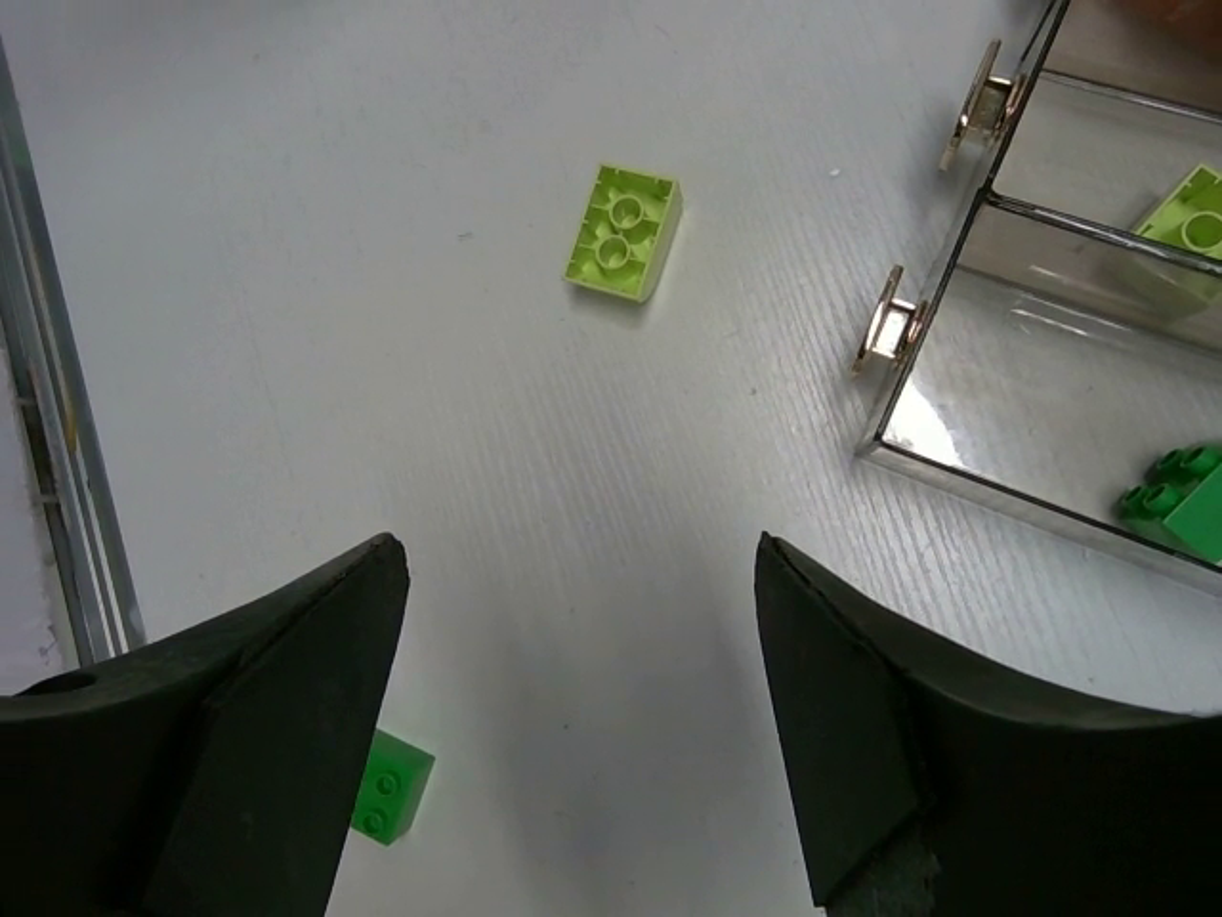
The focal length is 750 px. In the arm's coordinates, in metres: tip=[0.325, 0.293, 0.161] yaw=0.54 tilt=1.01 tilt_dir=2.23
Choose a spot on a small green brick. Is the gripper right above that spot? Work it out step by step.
Small green brick: at (396, 772)
Spot straight below the gripper: (668, 553)
Gap right in the image ≈ -0.106 m
Gap up in the image ≈ -0.087 m
Image right, in the arm's axes = (cos(yaw), sin(yaw)) = (cos(0.54), sin(0.54)) = (0.858, 0.514)
Image up, in the arm's axes = (-sin(yaw), cos(yaw)) = (-0.514, 0.858)
Move = gap right * image right + gap up * image up = -0.106 * (0.858, 0.514) + (-0.087) * (-0.514, 0.858) = (-0.046, -0.129) m
Target = tip + move = (0.325, 0.293) + (-0.046, -0.129) = (0.279, 0.164) m
Distance to move = sqrt((-0.046)^2 + (-0.129)^2) = 0.137 m
Lined up (within 0.02 m)? 0.137 >= 0.02, so no
